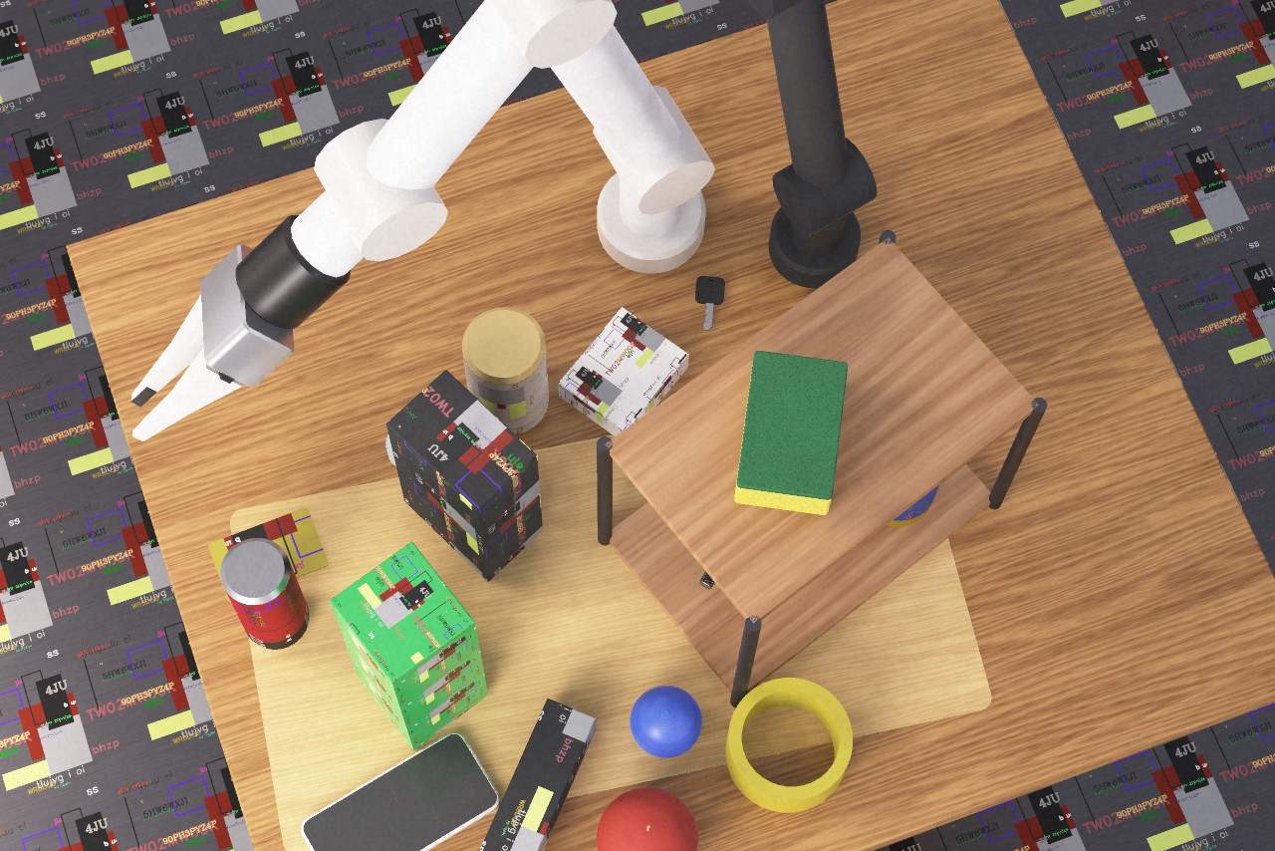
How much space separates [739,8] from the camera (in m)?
2.999

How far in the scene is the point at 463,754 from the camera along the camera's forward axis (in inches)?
75.23

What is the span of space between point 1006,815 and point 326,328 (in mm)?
1028

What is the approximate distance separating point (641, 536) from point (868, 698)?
0.224 m

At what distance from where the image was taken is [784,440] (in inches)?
68.34

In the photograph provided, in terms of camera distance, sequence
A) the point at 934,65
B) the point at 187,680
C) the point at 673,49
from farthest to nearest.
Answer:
the point at 673,49, the point at 187,680, the point at 934,65

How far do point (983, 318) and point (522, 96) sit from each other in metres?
1.040

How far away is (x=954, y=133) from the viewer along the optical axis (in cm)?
212.1

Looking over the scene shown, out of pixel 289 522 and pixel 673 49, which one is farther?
pixel 673 49

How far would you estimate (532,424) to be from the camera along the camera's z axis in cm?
200.5

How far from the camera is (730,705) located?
193.6 cm

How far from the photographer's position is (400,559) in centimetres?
175.5

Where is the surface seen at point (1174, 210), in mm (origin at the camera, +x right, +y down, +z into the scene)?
(644, -257, 2908)

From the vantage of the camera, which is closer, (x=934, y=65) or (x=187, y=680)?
(x=934, y=65)

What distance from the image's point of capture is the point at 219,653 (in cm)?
194.7

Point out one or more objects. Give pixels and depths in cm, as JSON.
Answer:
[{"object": "ball", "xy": [665, 721], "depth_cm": 187.3}, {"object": "box", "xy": [411, 645], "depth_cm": 173.2}]

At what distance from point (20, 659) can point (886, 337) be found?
4.211 feet

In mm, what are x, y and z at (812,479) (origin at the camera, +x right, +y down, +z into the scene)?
(124, 39, 1726)
